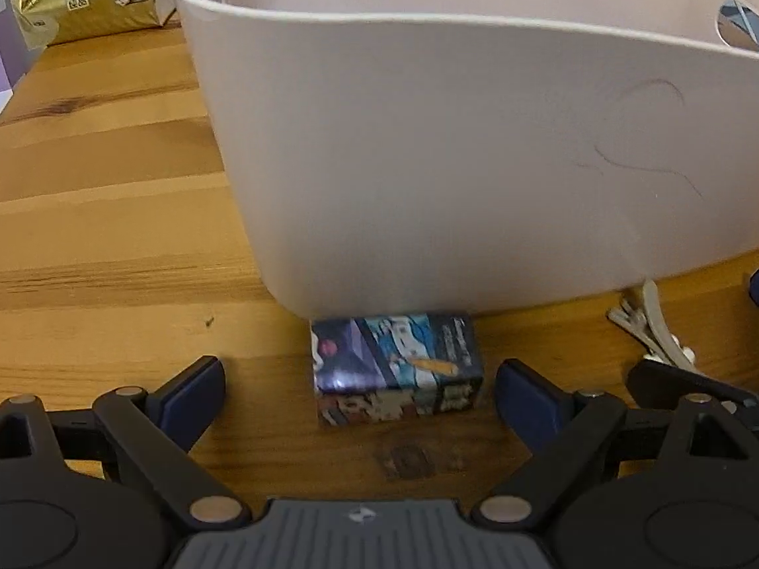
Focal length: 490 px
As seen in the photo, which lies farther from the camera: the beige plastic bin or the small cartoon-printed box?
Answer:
The small cartoon-printed box is further away.
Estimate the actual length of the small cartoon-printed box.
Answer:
Looks like 4.9 cm.
